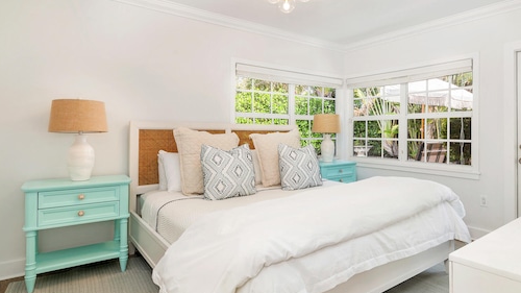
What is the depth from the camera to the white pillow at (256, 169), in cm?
315.4
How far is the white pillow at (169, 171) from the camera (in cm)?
291.8
